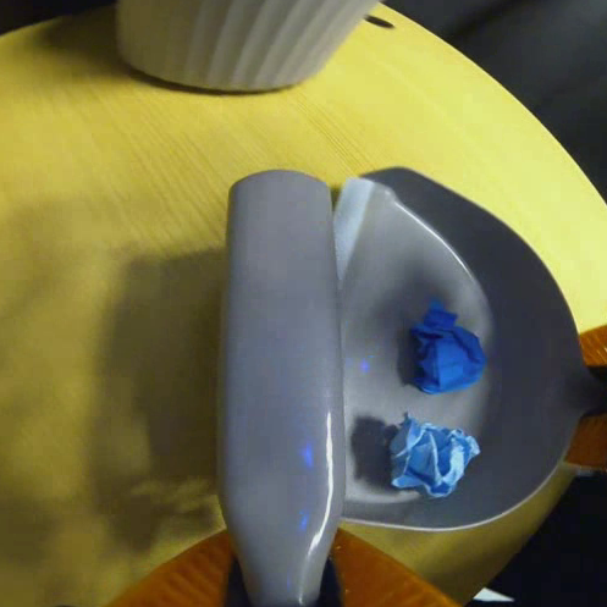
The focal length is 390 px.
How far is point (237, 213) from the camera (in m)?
0.12
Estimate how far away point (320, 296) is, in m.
0.11
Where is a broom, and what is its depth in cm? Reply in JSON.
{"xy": [281, 373], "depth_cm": 10.1}
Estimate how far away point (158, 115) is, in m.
0.20
